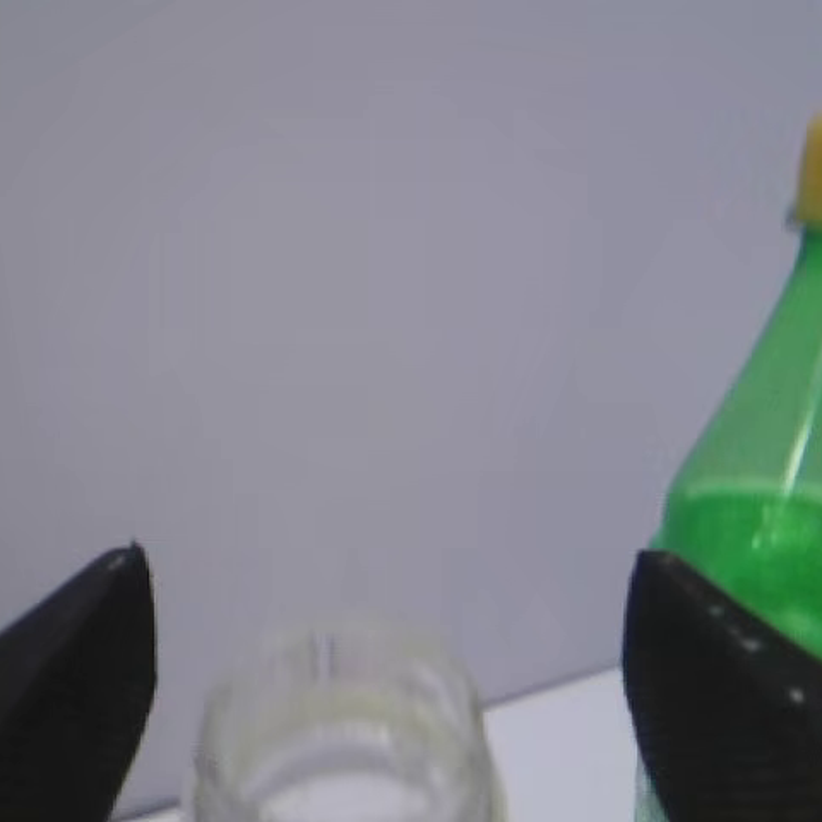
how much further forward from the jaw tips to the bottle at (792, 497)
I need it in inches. 1.7 in
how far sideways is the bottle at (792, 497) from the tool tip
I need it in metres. right 0.077 m
